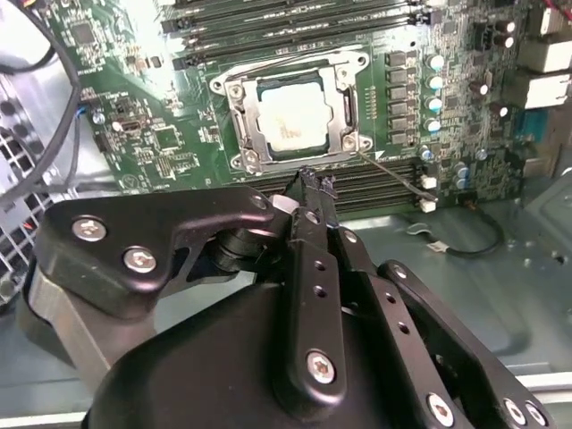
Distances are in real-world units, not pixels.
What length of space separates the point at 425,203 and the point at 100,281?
0.781 ft

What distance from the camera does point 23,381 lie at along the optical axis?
0.199 m

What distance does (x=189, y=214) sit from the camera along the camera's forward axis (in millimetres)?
90

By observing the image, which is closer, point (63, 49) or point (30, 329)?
point (30, 329)

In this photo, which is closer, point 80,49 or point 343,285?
point 343,285

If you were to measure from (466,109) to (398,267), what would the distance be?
0.560 ft

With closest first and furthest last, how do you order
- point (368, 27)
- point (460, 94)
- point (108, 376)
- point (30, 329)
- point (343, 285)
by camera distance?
point (108, 376)
point (30, 329)
point (343, 285)
point (368, 27)
point (460, 94)

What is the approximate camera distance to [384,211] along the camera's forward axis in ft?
0.918

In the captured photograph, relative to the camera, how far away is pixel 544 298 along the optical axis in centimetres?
19.3

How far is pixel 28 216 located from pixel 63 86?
0.100 metres

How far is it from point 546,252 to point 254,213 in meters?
0.190

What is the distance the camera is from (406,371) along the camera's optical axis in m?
0.070

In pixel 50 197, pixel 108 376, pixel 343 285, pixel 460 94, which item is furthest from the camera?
pixel 50 197

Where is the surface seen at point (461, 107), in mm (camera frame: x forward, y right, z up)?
(236, 119, 71)

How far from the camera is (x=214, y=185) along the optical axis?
0.271 metres

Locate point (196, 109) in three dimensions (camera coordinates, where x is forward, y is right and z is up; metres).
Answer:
(0.241, -0.060, 0.070)

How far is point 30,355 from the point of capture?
0.220 metres

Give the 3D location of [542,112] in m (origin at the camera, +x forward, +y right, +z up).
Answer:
(0.225, 0.165, 0.065)

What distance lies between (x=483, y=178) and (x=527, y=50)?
0.296ft

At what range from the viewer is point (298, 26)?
0.211m

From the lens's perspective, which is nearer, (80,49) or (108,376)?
(108,376)

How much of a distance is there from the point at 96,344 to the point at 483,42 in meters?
0.248

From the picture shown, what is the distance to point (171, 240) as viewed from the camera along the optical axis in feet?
0.258
